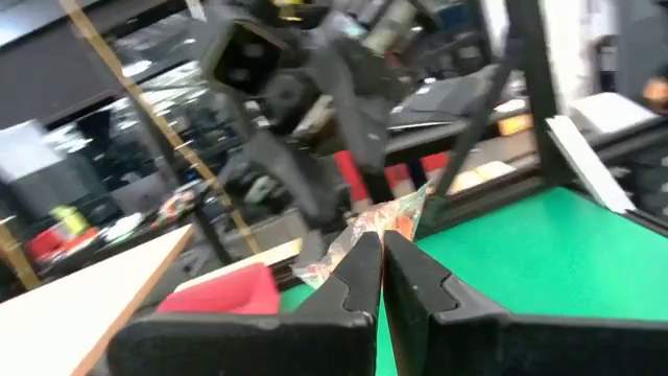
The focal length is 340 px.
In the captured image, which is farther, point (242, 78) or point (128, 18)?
point (128, 18)

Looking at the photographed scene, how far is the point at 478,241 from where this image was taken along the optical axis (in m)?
0.47

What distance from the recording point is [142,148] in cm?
303.4

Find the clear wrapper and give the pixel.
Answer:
(361, 222)

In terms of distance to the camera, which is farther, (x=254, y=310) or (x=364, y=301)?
(x=254, y=310)

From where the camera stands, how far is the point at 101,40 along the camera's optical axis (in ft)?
8.93

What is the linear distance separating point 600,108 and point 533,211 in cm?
49.5

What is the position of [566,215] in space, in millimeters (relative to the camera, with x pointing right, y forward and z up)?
(309, 451, -33)

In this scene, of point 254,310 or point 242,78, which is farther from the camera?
point 254,310

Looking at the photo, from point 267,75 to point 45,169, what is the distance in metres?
3.66

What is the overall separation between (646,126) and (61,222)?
285.2 cm

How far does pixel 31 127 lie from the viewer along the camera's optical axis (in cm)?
275.1

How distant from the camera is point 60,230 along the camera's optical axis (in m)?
2.19

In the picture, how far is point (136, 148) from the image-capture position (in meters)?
3.03

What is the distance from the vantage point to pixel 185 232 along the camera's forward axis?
104.3cm

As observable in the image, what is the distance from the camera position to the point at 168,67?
2908mm

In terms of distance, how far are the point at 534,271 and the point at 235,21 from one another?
395mm

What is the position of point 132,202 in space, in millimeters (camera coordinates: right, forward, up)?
(-1299, 2127, -68)
